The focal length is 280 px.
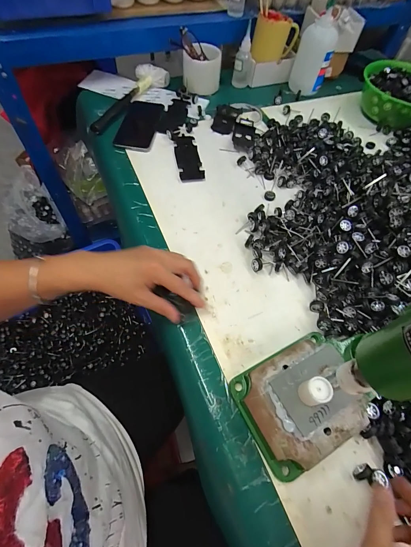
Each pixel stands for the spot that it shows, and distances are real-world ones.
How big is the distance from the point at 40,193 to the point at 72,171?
1.581 feet

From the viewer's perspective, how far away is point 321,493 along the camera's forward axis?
0.303m

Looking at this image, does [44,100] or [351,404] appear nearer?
[351,404]

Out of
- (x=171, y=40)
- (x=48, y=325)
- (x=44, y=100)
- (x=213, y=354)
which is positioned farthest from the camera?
(x=48, y=325)

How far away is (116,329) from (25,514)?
2.779 ft

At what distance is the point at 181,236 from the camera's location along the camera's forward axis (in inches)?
18.36

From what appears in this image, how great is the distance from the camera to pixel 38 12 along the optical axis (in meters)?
0.556

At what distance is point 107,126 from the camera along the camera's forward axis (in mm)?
586

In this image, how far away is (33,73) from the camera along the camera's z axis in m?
0.734

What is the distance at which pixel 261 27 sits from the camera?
2.134 feet

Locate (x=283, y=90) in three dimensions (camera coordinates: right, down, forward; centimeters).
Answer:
(19.9, -46.5, 71.4)

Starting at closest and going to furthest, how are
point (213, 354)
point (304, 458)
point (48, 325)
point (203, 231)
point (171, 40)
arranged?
point (304, 458)
point (213, 354)
point (203, 231)
point (171, 40)
point (48, 325)

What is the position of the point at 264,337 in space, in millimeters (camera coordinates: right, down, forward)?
(81, 87, 385)

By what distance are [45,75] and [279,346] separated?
0.884 m

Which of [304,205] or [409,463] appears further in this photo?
[304,205]

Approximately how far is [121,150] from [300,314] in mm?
455

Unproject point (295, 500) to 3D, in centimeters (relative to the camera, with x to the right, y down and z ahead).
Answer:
(9.5, 23.9, 29.6)

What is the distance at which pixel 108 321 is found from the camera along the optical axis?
3.314 feet

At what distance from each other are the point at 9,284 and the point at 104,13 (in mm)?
635

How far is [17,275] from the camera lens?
0.339 meters

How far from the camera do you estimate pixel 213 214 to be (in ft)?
1.606

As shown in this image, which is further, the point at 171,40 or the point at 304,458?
the point at 171,40

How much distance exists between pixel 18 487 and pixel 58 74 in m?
0.890
